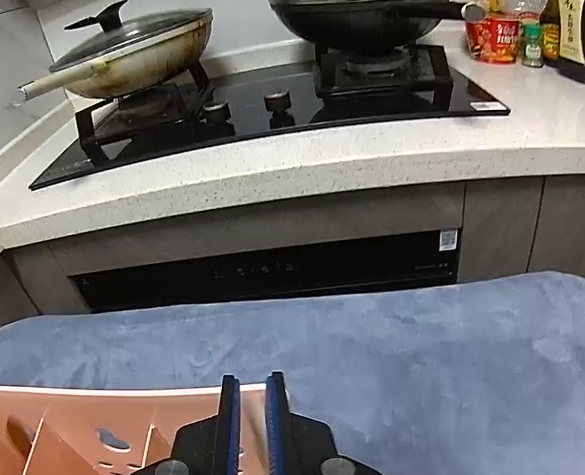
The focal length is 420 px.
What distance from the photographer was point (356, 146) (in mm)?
496

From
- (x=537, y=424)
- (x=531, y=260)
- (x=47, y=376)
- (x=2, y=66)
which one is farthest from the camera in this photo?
(x=2, y=66)

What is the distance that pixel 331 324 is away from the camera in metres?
0.35

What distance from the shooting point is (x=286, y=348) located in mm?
334

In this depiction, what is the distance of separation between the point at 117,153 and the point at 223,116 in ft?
0.60

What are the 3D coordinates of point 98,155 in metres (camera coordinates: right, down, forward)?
(-0.315, -0.142, 0.634)

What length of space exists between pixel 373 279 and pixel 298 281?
0.11 m

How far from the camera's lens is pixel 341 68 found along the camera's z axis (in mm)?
712

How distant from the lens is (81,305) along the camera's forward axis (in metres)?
0.64

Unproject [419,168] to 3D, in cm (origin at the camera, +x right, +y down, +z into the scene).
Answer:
(14.8, -8.2, 47.3)

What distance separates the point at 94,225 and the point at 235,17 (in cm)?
64.5

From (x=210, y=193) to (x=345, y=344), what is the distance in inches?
10.21

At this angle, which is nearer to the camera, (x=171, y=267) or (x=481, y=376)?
(x=481, y=376)

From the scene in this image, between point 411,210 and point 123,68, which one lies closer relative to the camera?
point 411,210

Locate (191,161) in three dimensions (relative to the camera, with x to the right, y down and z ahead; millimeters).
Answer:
(-132, -102, 542)

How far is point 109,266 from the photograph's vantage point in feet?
1.90

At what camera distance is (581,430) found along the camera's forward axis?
22.4 centimetres

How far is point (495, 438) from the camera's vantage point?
23.9 centimetres

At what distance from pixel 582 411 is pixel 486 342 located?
99 mm

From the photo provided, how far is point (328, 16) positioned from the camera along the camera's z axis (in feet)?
1.90

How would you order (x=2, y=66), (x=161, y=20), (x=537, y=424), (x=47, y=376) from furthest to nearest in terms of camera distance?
(x=2, y=66) → (x=161, y=20) → (x=47, y=376) → (x=537, y=424)

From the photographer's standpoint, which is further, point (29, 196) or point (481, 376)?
point (29, 196)

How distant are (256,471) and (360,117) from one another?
1.638 ft
